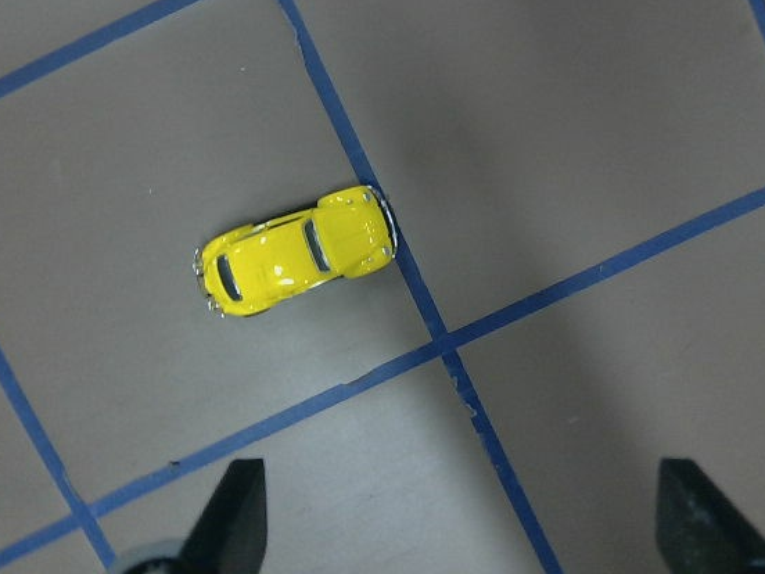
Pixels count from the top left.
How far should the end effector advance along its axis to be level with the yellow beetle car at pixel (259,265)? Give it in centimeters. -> 17.9 cm
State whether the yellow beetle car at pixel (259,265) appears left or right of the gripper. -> Left
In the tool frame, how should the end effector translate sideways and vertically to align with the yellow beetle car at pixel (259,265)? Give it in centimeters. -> 9.0 cm to the left, then 2.7 cm up
